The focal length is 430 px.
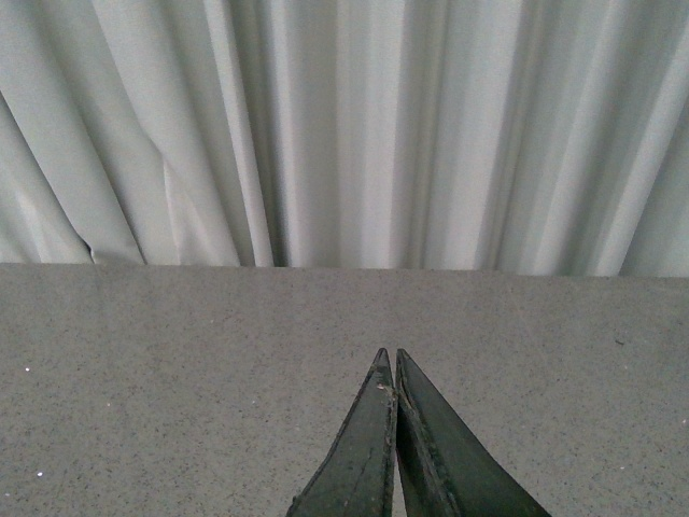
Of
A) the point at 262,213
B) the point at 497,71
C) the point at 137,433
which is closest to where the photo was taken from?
the point at 137,433

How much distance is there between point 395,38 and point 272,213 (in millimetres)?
310

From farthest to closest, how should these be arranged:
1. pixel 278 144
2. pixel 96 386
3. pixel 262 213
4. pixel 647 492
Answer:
pixel 262 213
pixel 278 144
pixel 96 386
pixel 647 492

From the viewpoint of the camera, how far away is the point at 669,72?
1.659ft

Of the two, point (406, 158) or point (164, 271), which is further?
point (164, 271)

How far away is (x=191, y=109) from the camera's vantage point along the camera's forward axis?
0.555 meters

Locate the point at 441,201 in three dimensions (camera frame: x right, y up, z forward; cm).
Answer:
(14.8, 9.5, 65.7)

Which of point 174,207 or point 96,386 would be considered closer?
point 96,386

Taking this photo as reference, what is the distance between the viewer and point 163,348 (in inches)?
20.28

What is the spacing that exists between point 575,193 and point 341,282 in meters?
0.355

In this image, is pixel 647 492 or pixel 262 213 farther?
pixel 262 213

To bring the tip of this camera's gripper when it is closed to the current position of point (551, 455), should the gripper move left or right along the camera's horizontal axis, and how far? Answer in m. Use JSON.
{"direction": "right", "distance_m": 0.182}

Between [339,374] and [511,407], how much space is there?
183 mm

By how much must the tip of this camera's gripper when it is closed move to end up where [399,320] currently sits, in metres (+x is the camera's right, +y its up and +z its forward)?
(0.064, -0.052, 0.460)

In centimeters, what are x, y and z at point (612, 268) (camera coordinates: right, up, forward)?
(41.4, -0.8, 66.0)

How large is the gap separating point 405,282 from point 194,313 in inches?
11.84

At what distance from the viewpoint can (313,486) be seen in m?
0.061

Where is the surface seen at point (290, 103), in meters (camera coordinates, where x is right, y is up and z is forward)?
(-0.071, 0.206, 0.552)

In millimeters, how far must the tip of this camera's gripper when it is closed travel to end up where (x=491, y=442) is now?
360

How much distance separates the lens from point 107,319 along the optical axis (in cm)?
56.3

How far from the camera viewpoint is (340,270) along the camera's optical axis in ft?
2.190

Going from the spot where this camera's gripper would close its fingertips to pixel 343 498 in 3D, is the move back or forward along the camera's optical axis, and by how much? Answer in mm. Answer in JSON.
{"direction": "back", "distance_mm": 42}

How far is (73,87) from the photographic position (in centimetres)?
55.2

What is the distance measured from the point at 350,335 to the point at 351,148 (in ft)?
0.893

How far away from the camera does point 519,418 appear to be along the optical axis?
0.425 meters

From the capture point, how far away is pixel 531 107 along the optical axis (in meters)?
0.582

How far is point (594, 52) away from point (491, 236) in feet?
0.899
